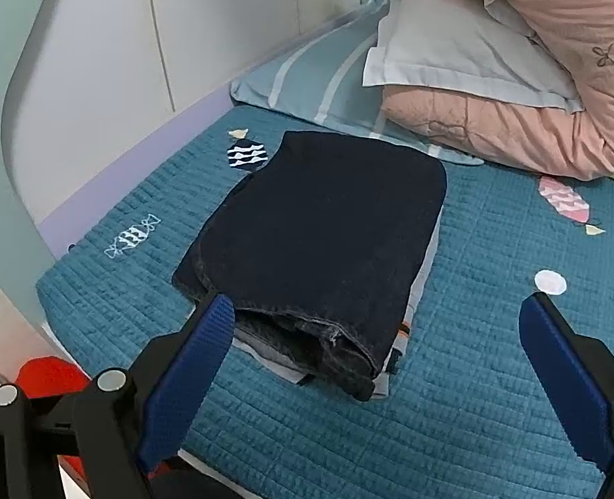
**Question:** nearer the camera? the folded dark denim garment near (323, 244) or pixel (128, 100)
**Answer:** the folded dark denim garment near (323, 244)

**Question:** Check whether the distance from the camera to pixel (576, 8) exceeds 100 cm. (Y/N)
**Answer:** N

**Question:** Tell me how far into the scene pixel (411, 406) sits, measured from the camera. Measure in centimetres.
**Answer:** 37.1 cm

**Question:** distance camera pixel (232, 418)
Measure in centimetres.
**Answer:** 38.3 cm

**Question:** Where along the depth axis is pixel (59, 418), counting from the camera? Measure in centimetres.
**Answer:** 7.9 cm

